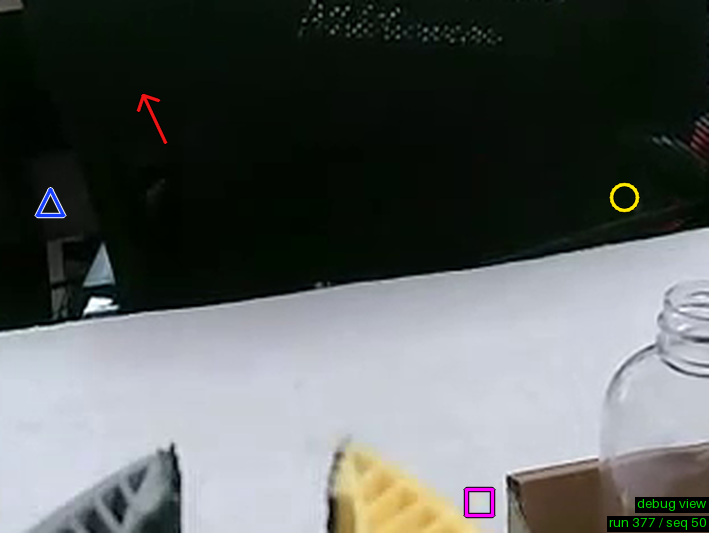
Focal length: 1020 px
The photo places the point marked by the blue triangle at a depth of 1.939 meters.
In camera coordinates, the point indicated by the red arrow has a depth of 0.587 meters.
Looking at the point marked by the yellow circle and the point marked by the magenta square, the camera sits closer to the point marked by the magenta square.
